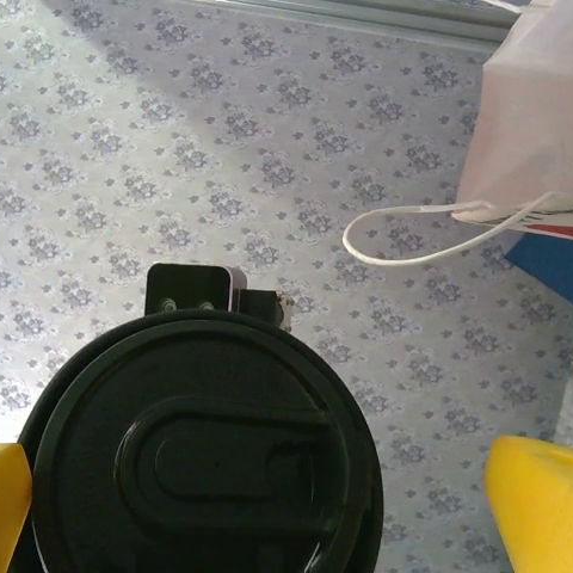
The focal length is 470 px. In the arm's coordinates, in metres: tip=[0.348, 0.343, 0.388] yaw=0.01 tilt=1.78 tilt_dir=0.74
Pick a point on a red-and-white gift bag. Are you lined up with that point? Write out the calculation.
Red-and-white gift bag: pixel (550, 160)
Where the gripper would land if it went straight down: (258, 463)
Error right in the picture ≈ 0.182 m
Error up in the picture ≈ 0.088 m
Picture right, in the arm's axes = (cos(yaw), sin(yaw)) = (cos(0.01), sin(0.01)) = (1.000, 0.010)
Picture up, in the arm's axes = (-sin(yaw), cos(yaw)) = (-0.010, 1.000)
Move = error right * picture right + error up * picture up = 0.182 * (1.000, 0.010) + 0.088 * (-0.010, 1.000) = (0.181, 0.090) m
Goal = tip + move = (0.348, 0.343) + (0.181, 0.090) = (0.529, 0.433) m
Length of the move = sqrt(0.181^2 + 0.090^2) = 0.202 m
Lined up (within 0.02 m)? 0.202 >= 0.02, so no
